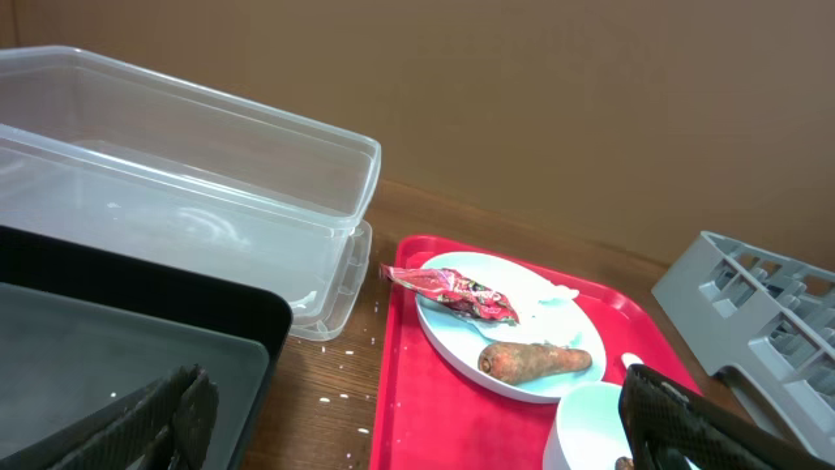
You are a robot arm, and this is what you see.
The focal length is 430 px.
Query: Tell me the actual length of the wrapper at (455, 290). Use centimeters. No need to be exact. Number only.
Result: 11
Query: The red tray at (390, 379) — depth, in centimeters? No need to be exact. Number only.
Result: 31
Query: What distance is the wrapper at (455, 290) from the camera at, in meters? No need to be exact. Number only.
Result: 0.37
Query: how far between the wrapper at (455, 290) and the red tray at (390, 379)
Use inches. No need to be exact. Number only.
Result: 4
